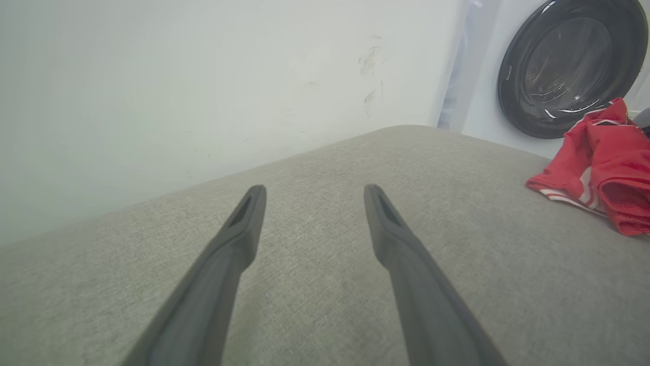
What distance is the point at (318, 150) from the camera at in cm? Answer in JSON. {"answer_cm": 38.2}
What's the camera depth reading for the washer door near (563, 65) in cm? Answer in JSON. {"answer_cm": 70.7}
Find the distance between the point at (277, 158) and the camera. [cm] Answer in JSON. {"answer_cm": 54.4}
How much greater is the camera distance to the point at (405, 161) than to the point at (133, 230) in cm? Answer in JSON. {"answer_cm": 13.1}
The washer door near (563, 65) from the point at (133, 230), distance in cm? Answer in JSON. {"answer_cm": 107.0}
Guess how far the point at (369, 305) is from the lens. [cm] Answer in JSON. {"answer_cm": 14.1}
Is it the point at (510, 26) or the point at (277, 68) that's farther from the camera? Answer in JSON. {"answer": "point at (510, 26)"}
